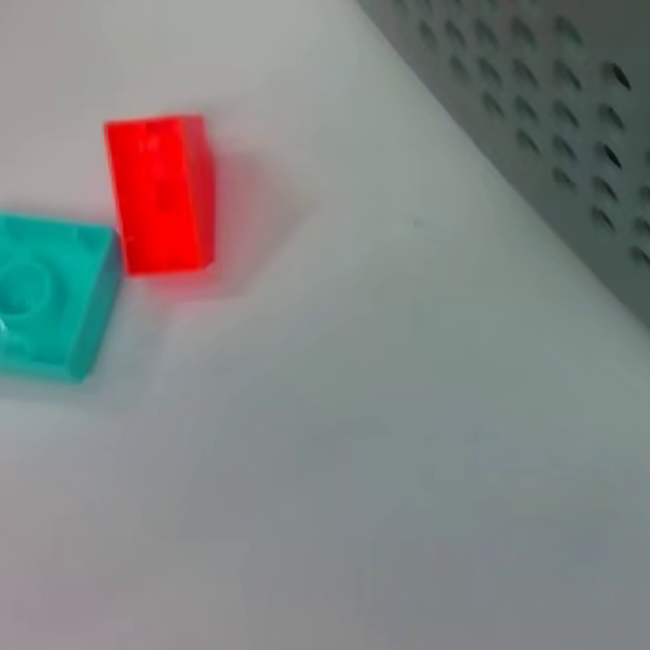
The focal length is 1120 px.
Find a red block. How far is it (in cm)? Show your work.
Position in the image: (162, 190)
Edge pixels: (156, 118), (175, 275)
Span in the image = √((175 − 156)² + (275 − 118)²) = 158 px
Physical span ≈ 3.1 cm
Distance from the camera = focal length × physical span ÷ span in the image = 1120 × 3.1 ÷ 158 = 22.0 cm
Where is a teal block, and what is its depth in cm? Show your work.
Position in the image: (19, 297)
Edge pixels: (9, 373), (32, 216)
Span in the image = √((32 − 9)² + (373 − 216)²) = 159 px
Physical span ≈ 3.3 cm
Distance from the camera = focal length × physical span ÷ span in the image = 1120 × 3.3 ÷ 159 = 23.2 cm
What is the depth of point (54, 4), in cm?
27.0
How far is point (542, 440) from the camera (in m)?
0.22
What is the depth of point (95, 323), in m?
0.23
